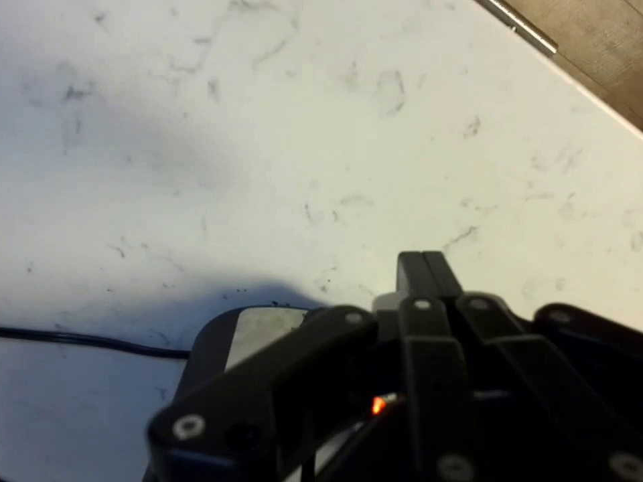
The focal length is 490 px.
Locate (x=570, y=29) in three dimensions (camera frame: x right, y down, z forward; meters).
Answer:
(0.598, -0.507, 1.160)

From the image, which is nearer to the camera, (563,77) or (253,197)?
(563,77)

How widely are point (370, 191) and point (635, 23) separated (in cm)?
122.3

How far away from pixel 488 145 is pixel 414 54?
6.4 cm

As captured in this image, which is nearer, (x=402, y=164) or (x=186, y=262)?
(x=402, y=164)

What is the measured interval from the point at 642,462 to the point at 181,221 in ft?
0.871

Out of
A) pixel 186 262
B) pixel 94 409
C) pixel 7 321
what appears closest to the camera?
pixel 186 262

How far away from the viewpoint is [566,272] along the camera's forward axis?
30.0 cm

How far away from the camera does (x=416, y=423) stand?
3.06 inches

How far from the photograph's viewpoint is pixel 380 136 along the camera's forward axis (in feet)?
0.867

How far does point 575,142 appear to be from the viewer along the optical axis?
0.261m

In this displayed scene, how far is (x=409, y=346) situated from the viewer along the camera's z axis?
0.102 m

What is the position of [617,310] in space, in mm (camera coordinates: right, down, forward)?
(191, 45, 311)

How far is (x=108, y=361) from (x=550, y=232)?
0.309 m

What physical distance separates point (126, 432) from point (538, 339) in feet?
1.221

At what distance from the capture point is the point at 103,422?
0.385 m

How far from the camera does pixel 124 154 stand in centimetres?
27.7

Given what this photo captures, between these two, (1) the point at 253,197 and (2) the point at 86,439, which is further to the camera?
(2) the point at 86,439

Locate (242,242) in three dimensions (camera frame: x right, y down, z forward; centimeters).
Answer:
(-4.8, 0.1, 30.1)

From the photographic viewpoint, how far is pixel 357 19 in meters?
0.237

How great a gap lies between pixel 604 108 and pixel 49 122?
0.969 feet

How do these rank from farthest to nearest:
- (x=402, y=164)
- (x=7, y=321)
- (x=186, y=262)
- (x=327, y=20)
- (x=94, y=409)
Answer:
1. (x=94, y=409)
2. (x=7, y=321)
3. (x=186, y=262)
4. (x=402, y=164)
5. (x=327, y=20)

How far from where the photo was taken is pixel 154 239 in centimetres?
30.3
